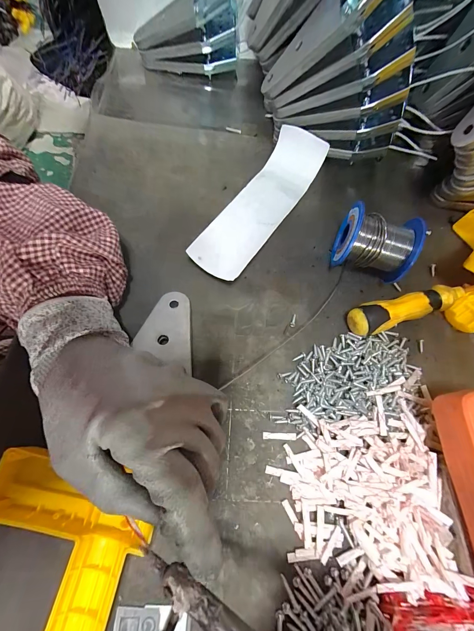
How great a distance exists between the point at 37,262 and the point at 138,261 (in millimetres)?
99

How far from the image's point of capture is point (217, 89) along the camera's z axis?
14.65 inches

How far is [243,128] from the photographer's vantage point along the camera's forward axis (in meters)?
0.35

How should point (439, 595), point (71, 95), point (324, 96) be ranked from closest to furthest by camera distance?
point (439, 595)
point (324, 96)
point (71, 95)

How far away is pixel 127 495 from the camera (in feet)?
0.46

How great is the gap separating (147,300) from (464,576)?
0.32 meters

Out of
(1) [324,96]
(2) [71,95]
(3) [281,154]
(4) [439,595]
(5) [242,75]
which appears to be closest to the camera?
(4) [439,595]

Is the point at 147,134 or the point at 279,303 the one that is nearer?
the point at 279,303

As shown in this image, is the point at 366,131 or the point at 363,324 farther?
the point at 366,131

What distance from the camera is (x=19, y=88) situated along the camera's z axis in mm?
1150

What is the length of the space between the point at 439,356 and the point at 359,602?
21.3cm

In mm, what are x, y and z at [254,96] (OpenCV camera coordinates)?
(26, -324, 389)

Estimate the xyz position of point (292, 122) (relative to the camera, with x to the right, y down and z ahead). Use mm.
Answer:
(65, -227, 308)

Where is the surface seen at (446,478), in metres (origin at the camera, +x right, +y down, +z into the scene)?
(0.158, 0.123, 0.199)

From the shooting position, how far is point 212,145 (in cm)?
33.2

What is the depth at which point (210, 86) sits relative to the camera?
373 mm

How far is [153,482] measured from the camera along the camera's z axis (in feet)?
0.39

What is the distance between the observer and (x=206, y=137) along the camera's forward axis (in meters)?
0.34

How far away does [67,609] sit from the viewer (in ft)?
0.54

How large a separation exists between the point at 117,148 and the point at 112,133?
0.88 inches

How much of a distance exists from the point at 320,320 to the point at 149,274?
181mm

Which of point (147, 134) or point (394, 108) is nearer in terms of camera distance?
point (394, 108)

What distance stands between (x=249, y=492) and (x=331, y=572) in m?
0.08
